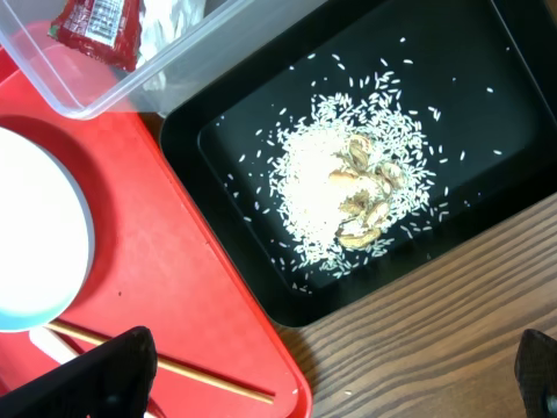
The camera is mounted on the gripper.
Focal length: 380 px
To center the black tray near (x=482, y=45) on the gripper's axis, what sideways and vertical motion is required (centimetres)? A rough figure will do. Count right and down as positive. Answer: [+10, -7]
Given the gripper's current pointing direction, how far ahead of the fingertips is the black tray near (x=482, y=45) (centimetres)? A rough figure will do. Answer: 22
